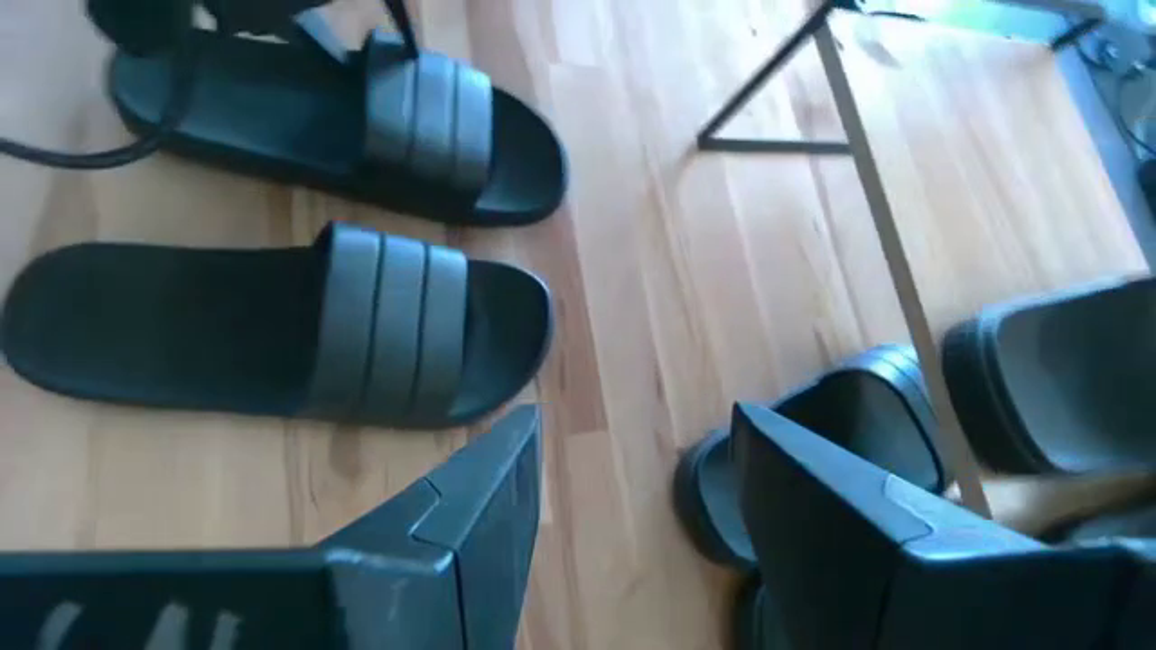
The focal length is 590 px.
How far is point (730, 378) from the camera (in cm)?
40.9
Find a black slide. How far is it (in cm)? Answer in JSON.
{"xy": [363, 327], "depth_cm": 27.6}
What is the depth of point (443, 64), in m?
0.340
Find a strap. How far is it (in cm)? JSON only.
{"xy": [347, 244], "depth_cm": 28.2}
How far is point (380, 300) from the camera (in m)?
0.283
